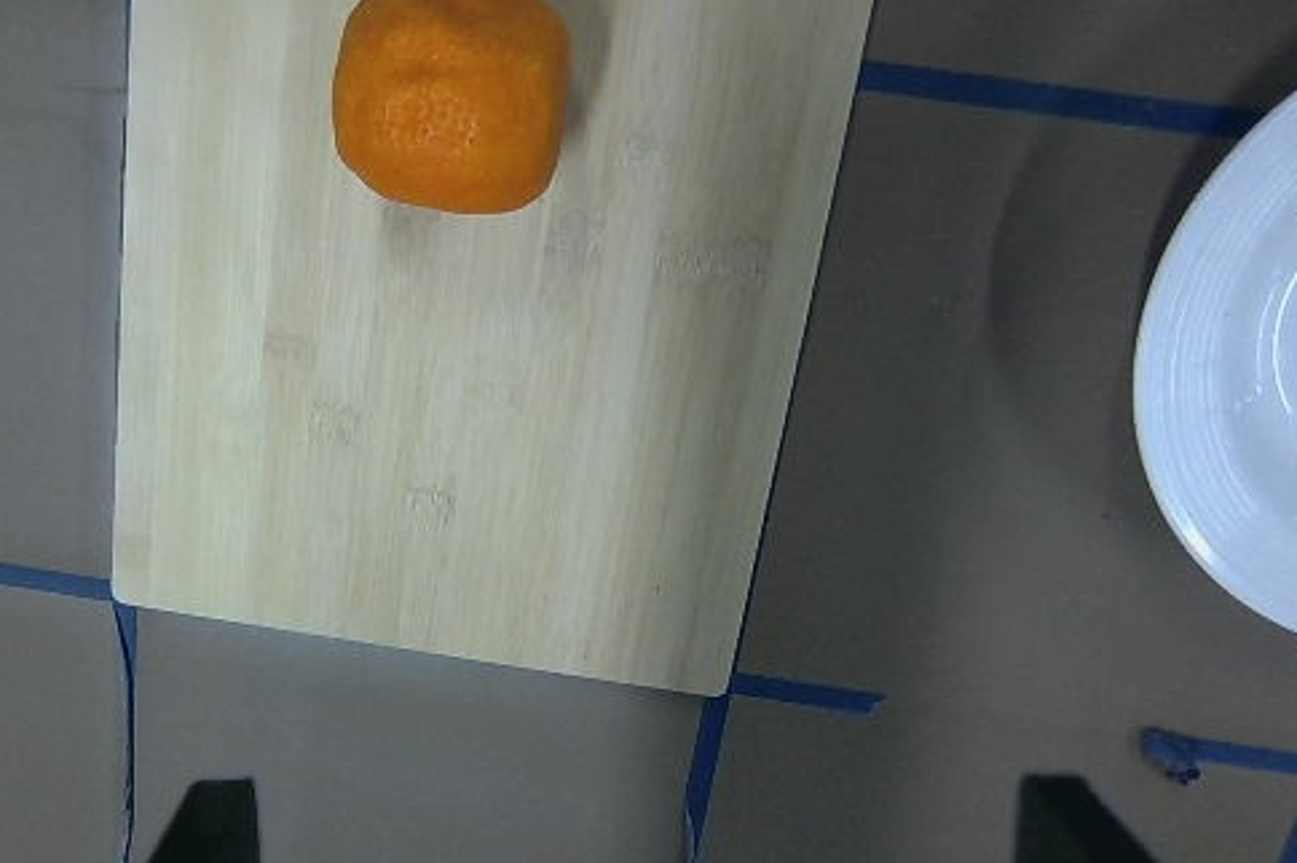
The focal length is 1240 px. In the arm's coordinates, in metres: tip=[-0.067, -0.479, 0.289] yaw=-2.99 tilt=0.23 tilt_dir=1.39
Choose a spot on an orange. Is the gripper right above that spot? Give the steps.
Orange: at (454, 62)
Spot straight below the gripper: (626, 268)
Gap right in the image ≈ -0.049 m
Gap up in the image ≈ 0.076 m
Image right, in the arm's axes = (cos(yaw), sin(yaw)) = (cos(-2.99), sin(-2.99)) = (-0.989, -0.151)
Image up, in the arm's axes = (-sin(yaw), cos(yaw)) = (0.151, -0.989)
Move = gap right * image right + gap up * image up = -0.049 * (-0.989, -0.151) + 0.076 * (0.151, -0.989) = (0.060, -0.068) m
Goal = tip + move = (-0.067, -0.479) + (0.060, -0.068) = (-0.007, -0.547) m
Distance to move = sqrt(0.060^2 + (-0.068)^2) = 0.091 m
Lined up (within 0.02 m)? 0.091 >= 0.02, so no
